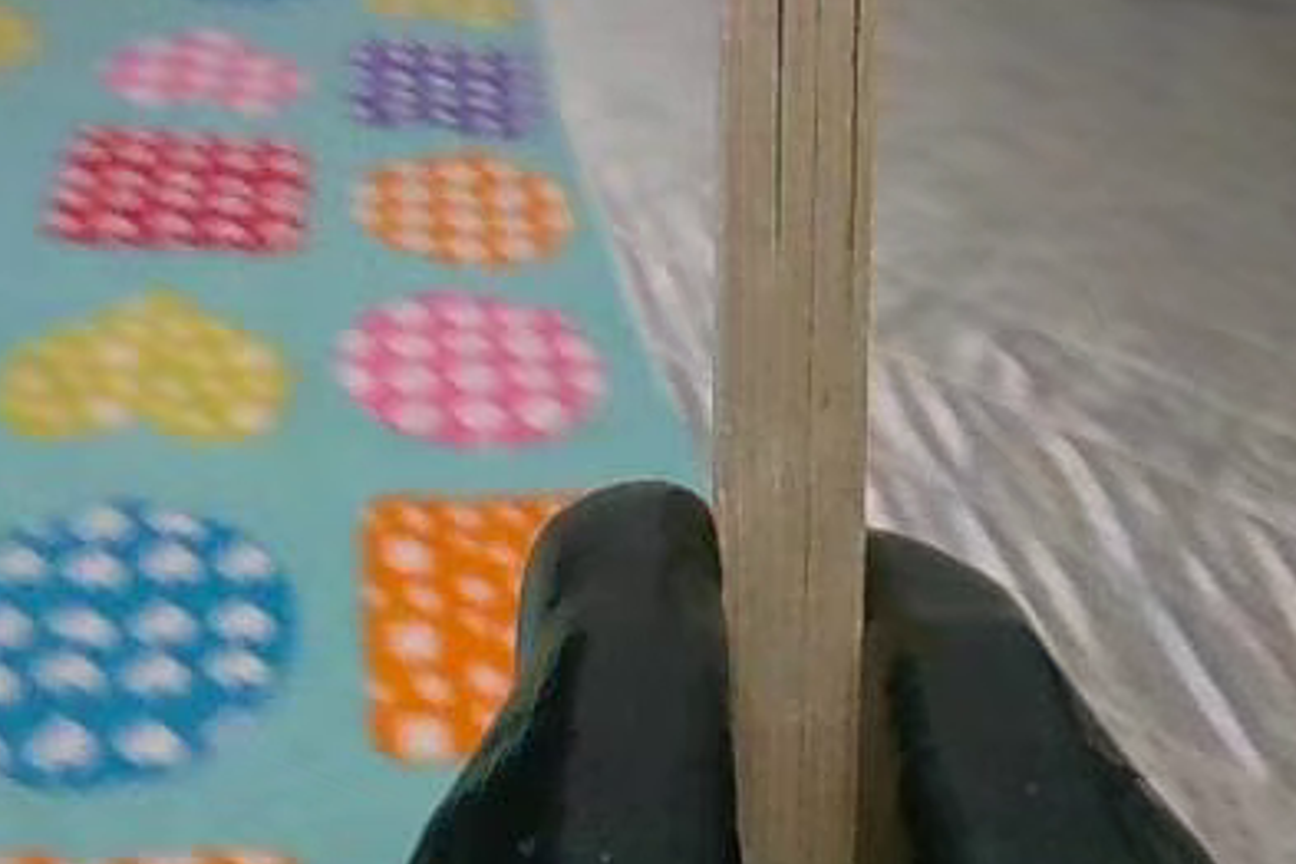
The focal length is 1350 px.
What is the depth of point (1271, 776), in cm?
54.9
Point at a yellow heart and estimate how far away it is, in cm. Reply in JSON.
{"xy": [156, 364], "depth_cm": 62.9}
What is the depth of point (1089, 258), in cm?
89.5
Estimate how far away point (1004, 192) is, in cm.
95.5
